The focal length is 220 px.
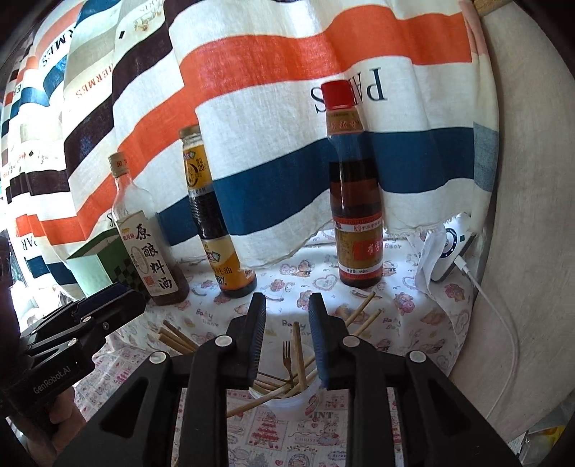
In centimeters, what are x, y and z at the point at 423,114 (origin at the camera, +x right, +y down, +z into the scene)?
(13.1, -12.3, 15.7)

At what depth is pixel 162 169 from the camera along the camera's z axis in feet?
0.884

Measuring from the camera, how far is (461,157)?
0.181m

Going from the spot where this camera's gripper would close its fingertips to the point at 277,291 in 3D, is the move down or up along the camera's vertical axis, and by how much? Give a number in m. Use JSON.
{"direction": "down", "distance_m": 0.034}

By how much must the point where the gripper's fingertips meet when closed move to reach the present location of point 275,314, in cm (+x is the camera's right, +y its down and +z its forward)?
(-1.7, 5.5, 14.3)

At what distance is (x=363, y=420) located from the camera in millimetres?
42

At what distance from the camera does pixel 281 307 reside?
27.9 cm

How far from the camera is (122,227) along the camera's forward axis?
0.839 feet

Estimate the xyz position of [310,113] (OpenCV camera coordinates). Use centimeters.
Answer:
(2.6, -14.9, 22.3)

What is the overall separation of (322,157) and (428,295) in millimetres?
215

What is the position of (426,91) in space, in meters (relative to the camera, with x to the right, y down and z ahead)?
(0.146, -0.159, 0.156)

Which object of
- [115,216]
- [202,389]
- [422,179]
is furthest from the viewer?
[115,216]

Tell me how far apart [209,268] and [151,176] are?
0.197 meters

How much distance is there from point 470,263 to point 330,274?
20.2 centimetres

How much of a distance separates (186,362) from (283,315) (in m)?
0.207

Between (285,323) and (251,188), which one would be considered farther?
(285,323)

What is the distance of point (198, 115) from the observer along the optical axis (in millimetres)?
176

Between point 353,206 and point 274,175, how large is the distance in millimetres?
95

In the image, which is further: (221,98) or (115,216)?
(115,216)

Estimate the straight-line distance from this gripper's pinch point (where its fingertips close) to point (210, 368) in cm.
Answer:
7.3

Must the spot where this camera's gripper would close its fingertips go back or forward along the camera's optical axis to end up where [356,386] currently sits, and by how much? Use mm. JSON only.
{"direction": "back", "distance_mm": 73}

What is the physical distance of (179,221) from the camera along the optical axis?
0.315 metres

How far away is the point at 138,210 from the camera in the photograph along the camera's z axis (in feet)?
0.832

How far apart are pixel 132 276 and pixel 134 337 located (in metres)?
0.182

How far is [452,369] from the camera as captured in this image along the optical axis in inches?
9.12

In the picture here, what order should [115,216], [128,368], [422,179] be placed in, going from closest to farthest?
[422,179] < [115,216] < [128,368]
